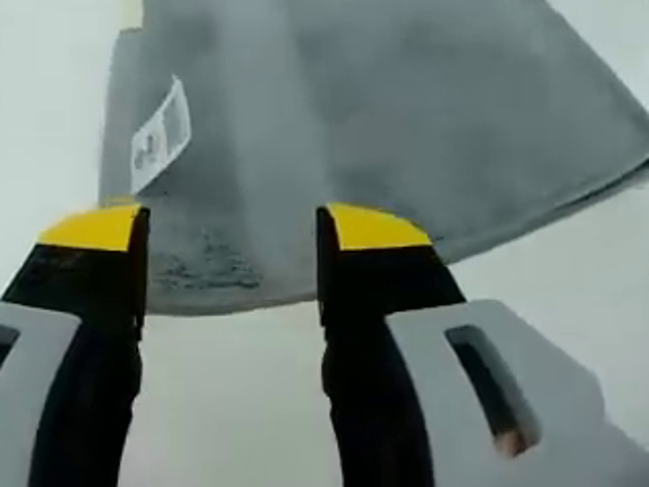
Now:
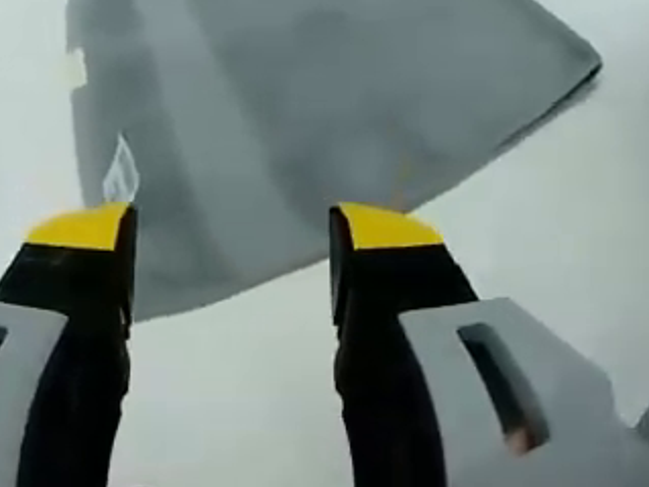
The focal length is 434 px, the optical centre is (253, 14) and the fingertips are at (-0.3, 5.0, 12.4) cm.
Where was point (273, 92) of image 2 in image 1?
[345, 92]
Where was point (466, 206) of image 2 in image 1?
[525, 260]
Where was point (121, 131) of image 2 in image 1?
[177, 76]
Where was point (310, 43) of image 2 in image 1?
[389, 53]
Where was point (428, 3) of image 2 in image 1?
[510, 46]
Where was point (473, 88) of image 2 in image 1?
[546, 141]
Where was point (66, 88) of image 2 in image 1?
[115, 28]
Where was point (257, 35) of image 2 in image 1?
[334, 30]
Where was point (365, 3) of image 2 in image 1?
[446, 30]
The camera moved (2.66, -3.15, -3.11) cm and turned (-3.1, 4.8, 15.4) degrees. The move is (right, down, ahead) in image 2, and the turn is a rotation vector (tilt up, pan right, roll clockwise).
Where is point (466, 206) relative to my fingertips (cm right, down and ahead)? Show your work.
In image 1: (525, 260)
Lens distortion: too large to triangulate
Estimated depth ≈ 19.6 cm
Right of the camera ≈ 11.5 cm
Down from the camera ≈ 10.3 cm
Offset = (right, down, depth) − fingertips = (11.5, 10.3, 19.6) − (-0.3, 5.0, 12.4) = (11.8, 5.3, 7.2) cm
If I closed now, would that point be between the fingertips? no
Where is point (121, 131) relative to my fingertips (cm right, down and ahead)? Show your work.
In image 1: (177, 76)
Lens distortion: too large to triangulate
Estimated depth ≈ 25.0 cm
Right of the camera ≈ -8.1 cm
Down from the camera ≈ 7.1 cm
Offset = (right, down, depth) − fingertips = (-8.1, 7.1, 25.0) − (-0.3, 5.0, 12.4) = (-7.8, 2.1, 12.6) cm
If I closed now, would that point be between the fingertips? no
